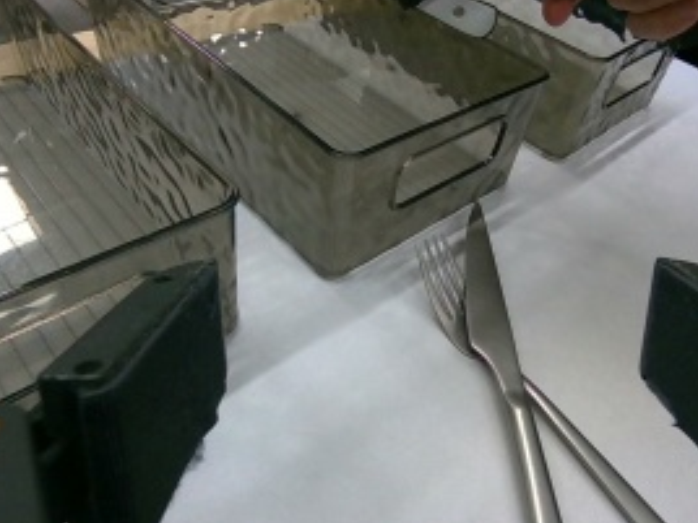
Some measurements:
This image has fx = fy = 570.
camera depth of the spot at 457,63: 34.7 cm
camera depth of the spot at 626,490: 21.7 cm
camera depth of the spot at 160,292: 8.6 cm
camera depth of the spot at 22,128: 34.4 cm
